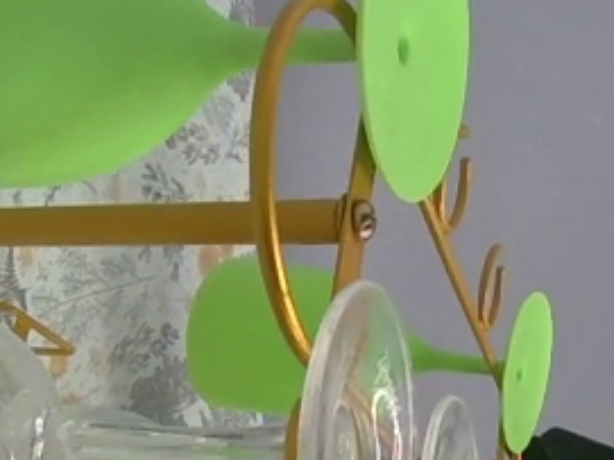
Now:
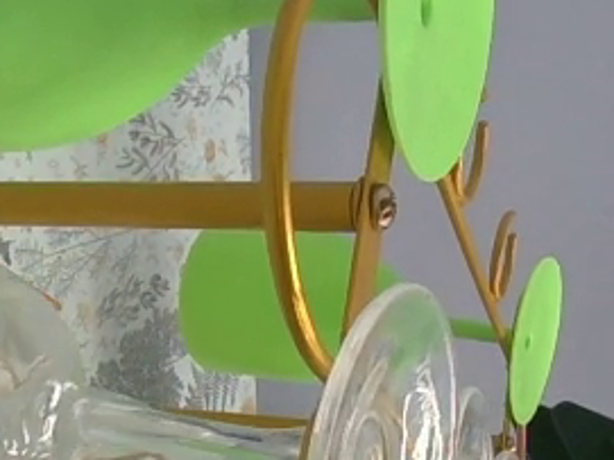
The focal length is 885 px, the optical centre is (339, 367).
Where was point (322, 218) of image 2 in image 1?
[308, 232]
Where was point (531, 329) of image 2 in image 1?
[522, 362]
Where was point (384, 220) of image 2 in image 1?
[364, 233]
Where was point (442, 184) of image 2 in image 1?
[425, 208]
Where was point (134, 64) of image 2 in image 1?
[144, 103]
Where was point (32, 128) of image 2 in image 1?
[52, 161]
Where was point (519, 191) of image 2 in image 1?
[519, 242]
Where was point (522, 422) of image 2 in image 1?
[516, 451]
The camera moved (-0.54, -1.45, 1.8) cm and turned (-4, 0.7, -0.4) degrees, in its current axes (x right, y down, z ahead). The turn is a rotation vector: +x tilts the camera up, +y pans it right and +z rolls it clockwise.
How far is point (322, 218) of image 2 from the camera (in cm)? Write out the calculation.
In image 1: (308, 232)
Lens distortion: small
With the camera's turn undone = (308, 232) rotated by (4, -0.7, 0.4) degrees = (298, 168)
Shift in y = 168 - 218 = -50 px
Pixels from centre = 168 - 367 = -199 px
Depth = (focal length * move down - pixels from centre * move ahead) / shift = (885 * (-1.45) - (-199) * 1.8) / (-50) = (-1283.25 - (-358.2)) / (-50) = -925.05 / (-50) = 18.5 cm
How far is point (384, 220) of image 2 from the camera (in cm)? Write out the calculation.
In image 1: (364, 233)
Lens distortion: small
With the camera's turn undone = (364, 233) rotated by (4, -0.7, 0.4) degrees = (355, 169)
Shift in y = 169 - 220 = -51 px
Pixels from centre = 169 - 367 = -198 px
Depth = (focal length * move down - pixels from centre * move ahead) / shift = (885 * (-1.45) - (-198) * 1.8) / (-51) = (-1283.25 - (-356.4)) / (-51) = -926.85 / (-51) = 18.2 cm
